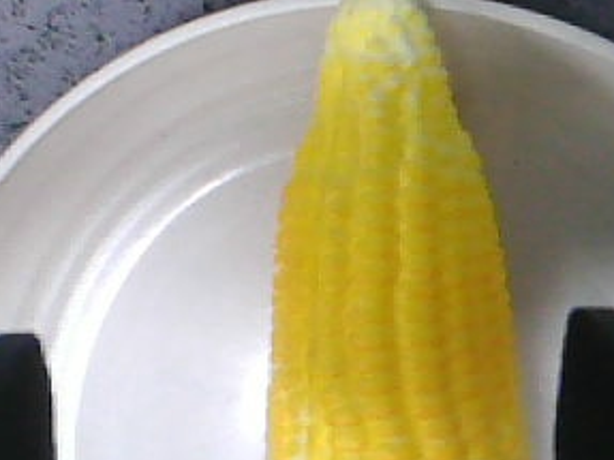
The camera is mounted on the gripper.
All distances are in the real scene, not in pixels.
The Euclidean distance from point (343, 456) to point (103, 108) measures 7 cm.
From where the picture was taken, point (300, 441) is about 17 cm away.
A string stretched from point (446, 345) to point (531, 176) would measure 4 cm.
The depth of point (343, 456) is 17 cm.
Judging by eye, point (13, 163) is 19 cm from the camera.
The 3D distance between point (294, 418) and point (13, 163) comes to 7 cm.
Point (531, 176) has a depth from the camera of 18 cm.
